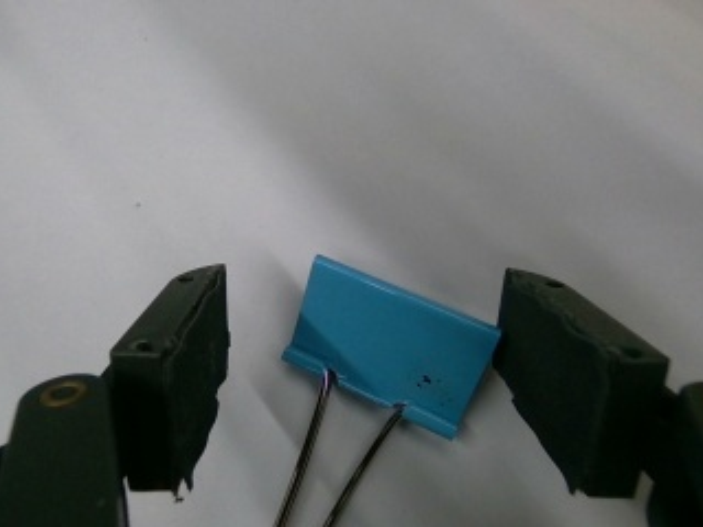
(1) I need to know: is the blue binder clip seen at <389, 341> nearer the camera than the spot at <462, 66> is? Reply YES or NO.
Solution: YES
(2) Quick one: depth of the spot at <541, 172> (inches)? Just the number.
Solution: 5.1
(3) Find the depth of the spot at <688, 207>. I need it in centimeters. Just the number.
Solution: 12.2
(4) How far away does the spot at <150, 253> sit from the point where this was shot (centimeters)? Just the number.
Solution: 13.1
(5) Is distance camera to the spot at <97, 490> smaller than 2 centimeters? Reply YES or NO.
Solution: NO
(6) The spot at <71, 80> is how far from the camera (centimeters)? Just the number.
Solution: 15.5
